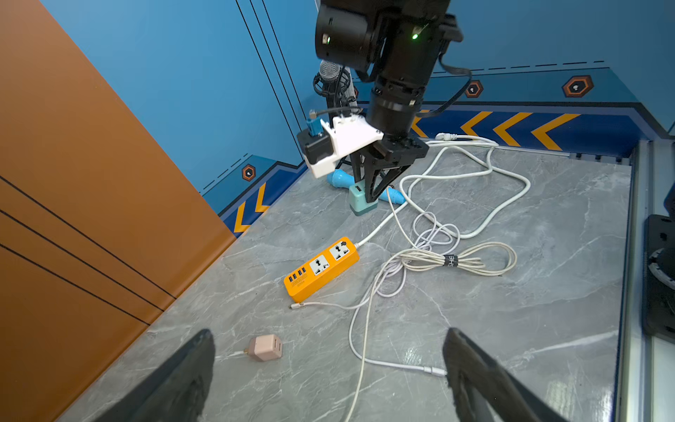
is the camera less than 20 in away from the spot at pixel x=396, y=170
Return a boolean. True
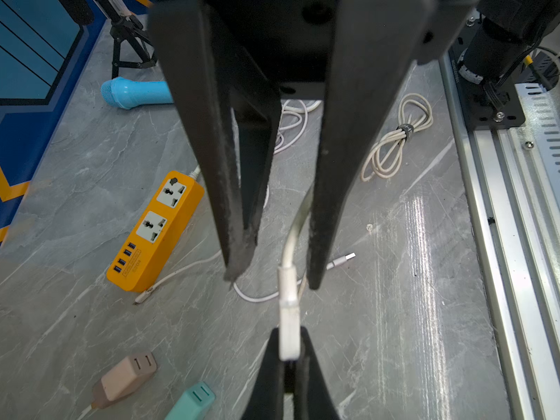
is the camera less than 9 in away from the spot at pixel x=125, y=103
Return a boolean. False
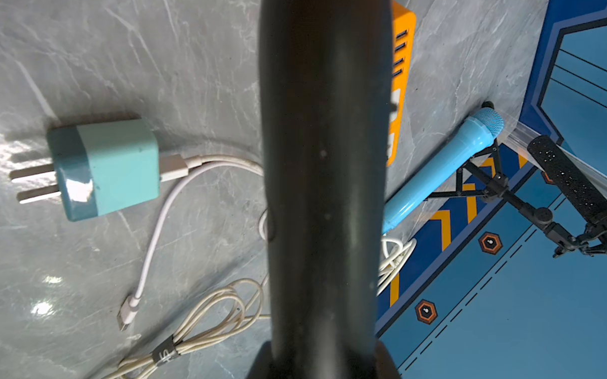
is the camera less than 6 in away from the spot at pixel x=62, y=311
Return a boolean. False
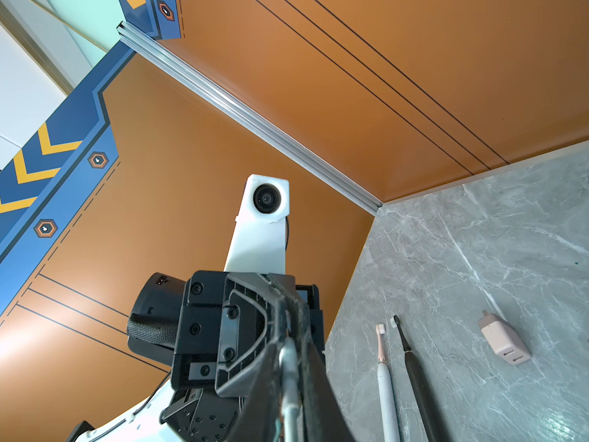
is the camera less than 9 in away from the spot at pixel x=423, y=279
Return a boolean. False
